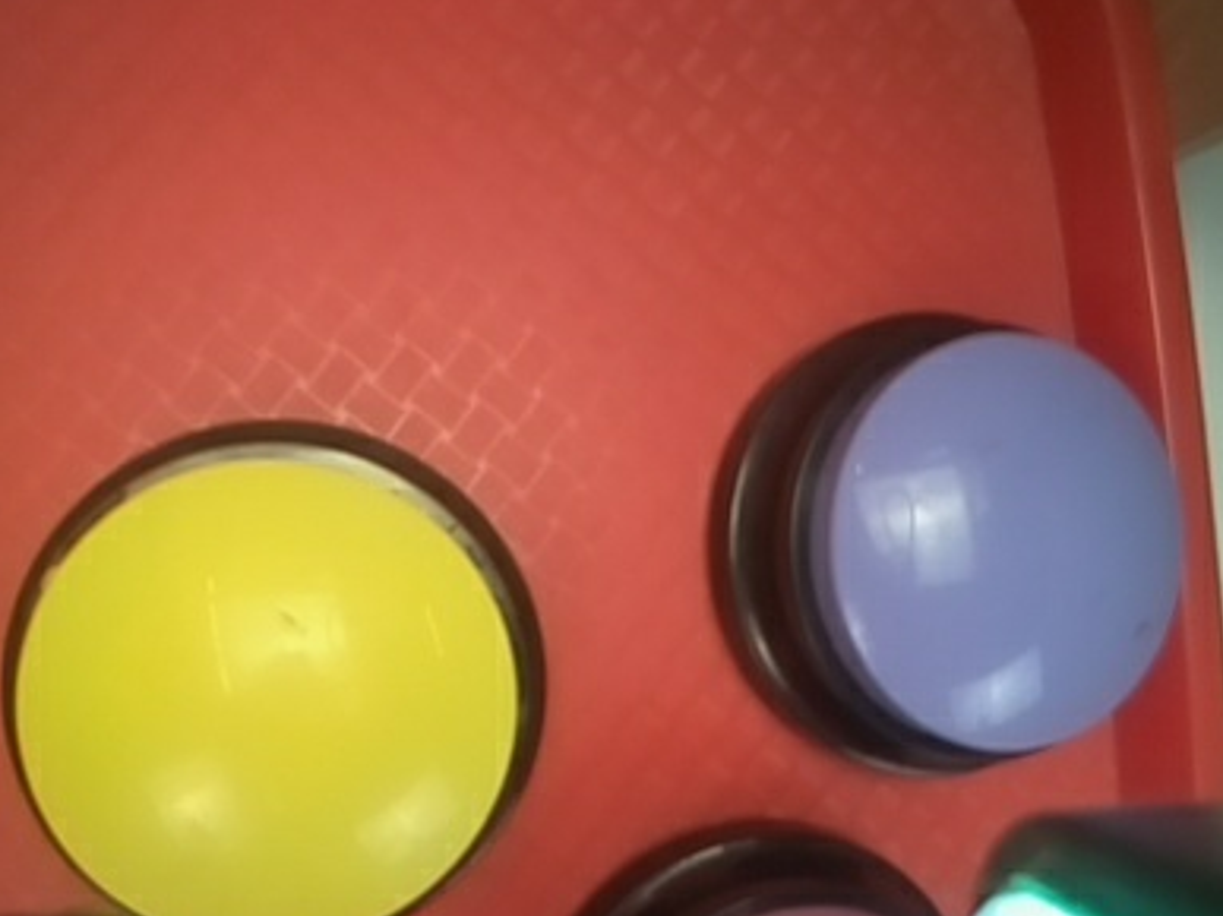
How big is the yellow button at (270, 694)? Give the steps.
Real size ~ 7.2 cm
Endpoints: (90, 876), (449, 516)
Size in the image = sqrt((449 - 90)**2 + (876 - 516)**2) = 508 px
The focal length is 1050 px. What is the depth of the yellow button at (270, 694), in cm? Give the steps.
Distance from the camera = focal length * real size / size in the image = 1050 * 7.2 / 508 = 14.9 cm
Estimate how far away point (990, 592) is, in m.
0.171
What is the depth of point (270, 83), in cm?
17.6
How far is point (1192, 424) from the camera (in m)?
0.202
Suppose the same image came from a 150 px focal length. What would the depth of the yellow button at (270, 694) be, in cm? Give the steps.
Distance from the camera = focal length * real size / size in the image = 150 * 7.2 / 508 = 2.1 cm
